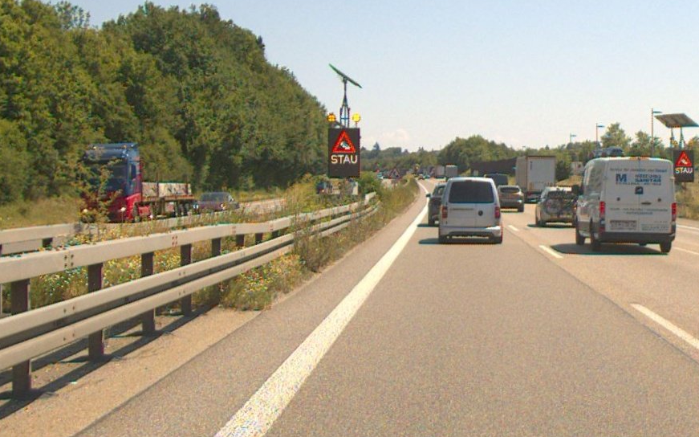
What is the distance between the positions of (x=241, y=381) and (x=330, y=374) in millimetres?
767

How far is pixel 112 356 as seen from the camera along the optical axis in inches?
458

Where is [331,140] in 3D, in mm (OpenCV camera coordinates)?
(-727, -3247, 56484)

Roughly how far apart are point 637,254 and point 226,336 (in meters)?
17.7

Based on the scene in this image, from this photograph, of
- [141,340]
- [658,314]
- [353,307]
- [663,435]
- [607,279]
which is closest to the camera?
[663,435]

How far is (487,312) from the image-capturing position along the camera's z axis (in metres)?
15.9

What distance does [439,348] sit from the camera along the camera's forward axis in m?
12.4

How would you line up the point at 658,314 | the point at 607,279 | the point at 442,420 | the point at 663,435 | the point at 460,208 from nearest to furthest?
the point at 663,435 → the point at 442,420 → the point at 658,314 → the point at 607,279 → the point at 460,208

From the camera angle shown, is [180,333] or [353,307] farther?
[353,307]

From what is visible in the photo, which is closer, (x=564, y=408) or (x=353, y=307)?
(x=564, y=408)

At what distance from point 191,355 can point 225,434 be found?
3.96m

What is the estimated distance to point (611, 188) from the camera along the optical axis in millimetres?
30490

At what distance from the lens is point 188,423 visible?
8.62 m

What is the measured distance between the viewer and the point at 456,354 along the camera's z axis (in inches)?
470

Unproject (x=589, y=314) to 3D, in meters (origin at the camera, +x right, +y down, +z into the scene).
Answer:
(2.92, 1.11, 15.58)

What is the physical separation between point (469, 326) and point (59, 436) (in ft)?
22.5

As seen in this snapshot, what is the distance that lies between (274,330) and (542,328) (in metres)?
2.89

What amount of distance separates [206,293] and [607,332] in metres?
5.31

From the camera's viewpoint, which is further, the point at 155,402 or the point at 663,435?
the point at 155,402

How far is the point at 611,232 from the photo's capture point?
30457 millimetres

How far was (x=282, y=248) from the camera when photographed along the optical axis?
2186cm

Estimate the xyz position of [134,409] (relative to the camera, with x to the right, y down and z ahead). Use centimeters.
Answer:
(-149, 126, 926)

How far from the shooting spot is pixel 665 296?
18245 millimetres
